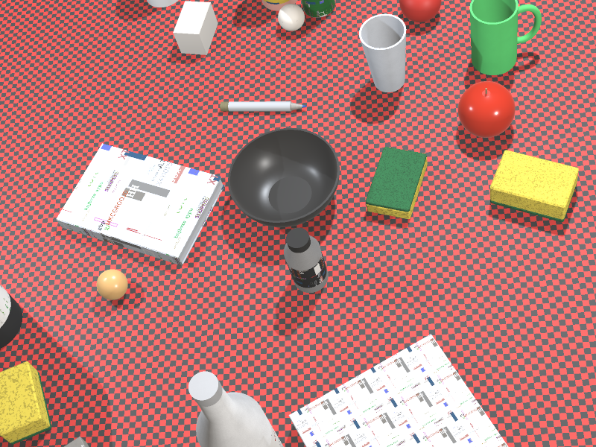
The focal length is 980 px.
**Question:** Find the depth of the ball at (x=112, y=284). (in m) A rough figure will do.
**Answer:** The range from the camera to the ball at (x=112, y=284) is 1.3 m.

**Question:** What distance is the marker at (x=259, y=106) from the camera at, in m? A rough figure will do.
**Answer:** The marker at (x=259, y=106) lies at roughly 1.5 m from the camera.

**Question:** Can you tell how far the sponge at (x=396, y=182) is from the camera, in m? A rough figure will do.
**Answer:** From the look of it, the sponge at (x=396, y=182) is 1.4 m from the camera.

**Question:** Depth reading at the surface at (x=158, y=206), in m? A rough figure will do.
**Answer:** The camera sees the surface at (x=158, y=206) at a depth of 1.4 m.

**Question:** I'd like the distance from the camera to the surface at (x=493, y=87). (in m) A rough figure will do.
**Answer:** The camera sees the surface at (x=493, y=87) at a depth of 1.4 m.

